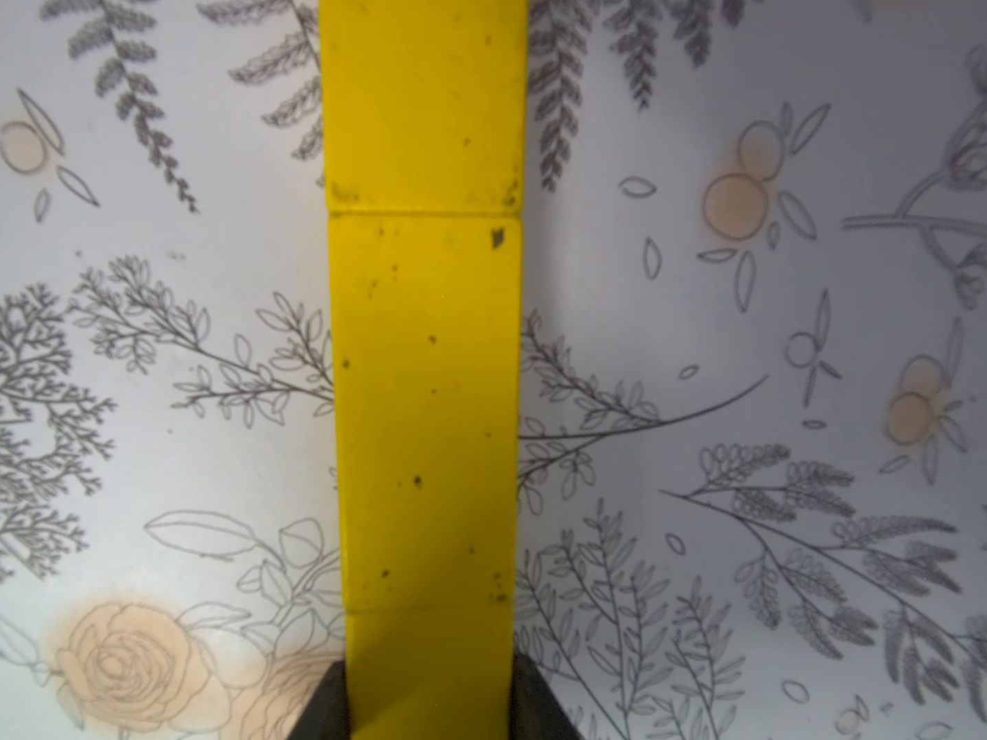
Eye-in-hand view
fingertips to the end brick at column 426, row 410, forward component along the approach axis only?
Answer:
5 mm
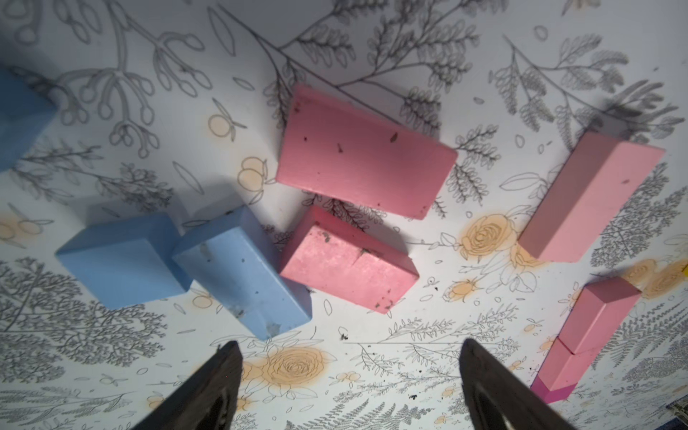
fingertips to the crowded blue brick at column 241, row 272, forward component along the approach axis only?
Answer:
15 mm
